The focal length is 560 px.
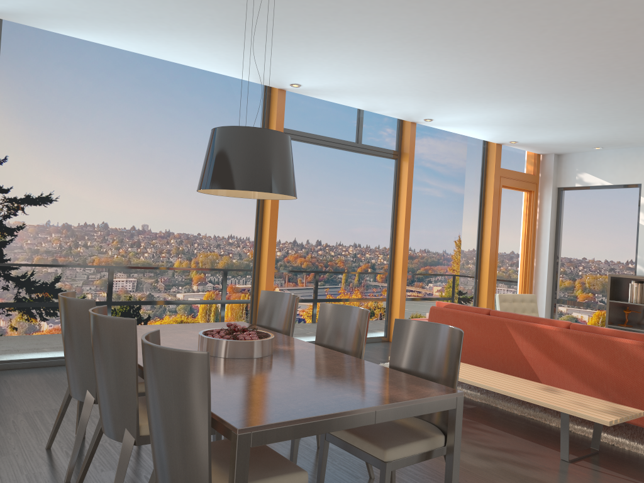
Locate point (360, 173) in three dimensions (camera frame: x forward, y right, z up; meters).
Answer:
(7.64, 0.52, 0.87)

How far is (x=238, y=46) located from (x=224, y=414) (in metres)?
4.04

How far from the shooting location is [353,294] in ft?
25.1

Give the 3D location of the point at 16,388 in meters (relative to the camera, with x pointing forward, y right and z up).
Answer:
(4.58, -2.51, -1.25)

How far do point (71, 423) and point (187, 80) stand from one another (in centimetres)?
379

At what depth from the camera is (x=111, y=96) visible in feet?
18.6

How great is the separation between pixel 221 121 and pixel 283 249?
173cm

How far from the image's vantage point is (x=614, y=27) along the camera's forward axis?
168 inches

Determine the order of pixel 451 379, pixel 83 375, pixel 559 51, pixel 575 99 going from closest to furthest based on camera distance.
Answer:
pixel 451 379 → pixel 83 375 → pixel 559 51 → pixel 575 99

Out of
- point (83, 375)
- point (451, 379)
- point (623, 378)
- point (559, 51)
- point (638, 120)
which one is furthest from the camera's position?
point (638, 120)

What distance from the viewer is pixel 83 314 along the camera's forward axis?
3.07m

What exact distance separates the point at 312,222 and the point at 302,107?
1.46 m

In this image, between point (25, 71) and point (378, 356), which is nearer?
point (25, 71)

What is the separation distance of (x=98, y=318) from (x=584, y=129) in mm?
7221

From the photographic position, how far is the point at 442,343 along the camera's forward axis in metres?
2.93

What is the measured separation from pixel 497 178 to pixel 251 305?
477 cm

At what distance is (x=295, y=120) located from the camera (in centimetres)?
699

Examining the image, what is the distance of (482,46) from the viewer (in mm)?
4855

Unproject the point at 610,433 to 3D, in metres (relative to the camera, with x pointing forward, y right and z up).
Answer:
(4.32, 2.24, -1.52)

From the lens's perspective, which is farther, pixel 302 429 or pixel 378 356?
pixel 378 356

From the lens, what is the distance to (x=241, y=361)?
9.59 ft

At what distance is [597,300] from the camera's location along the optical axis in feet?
29.9

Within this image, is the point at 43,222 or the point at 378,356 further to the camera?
the point at 378,356
